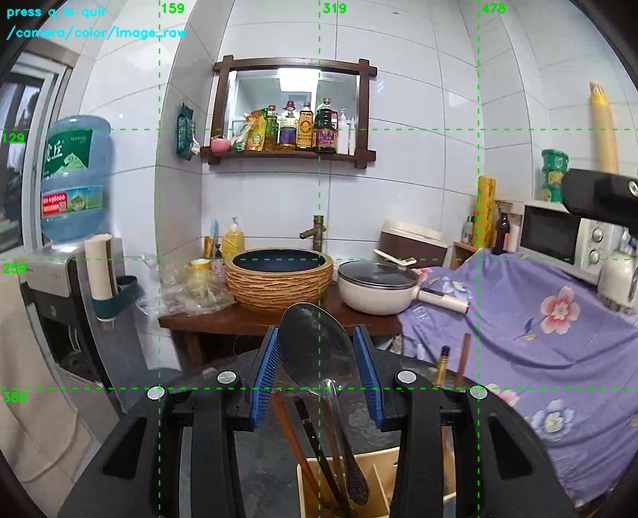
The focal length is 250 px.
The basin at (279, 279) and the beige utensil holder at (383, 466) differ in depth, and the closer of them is the beige utensil holder.
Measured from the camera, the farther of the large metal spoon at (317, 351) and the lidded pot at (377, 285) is the lidded pot.
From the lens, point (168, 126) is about 60.2 cm away.
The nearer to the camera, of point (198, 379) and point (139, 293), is point (198, 379).
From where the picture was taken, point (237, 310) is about 76.3 cm away.
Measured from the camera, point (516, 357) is 52.1 cm away.
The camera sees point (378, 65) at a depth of 89.0 cm.
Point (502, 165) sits 91.9 cm from the camera.
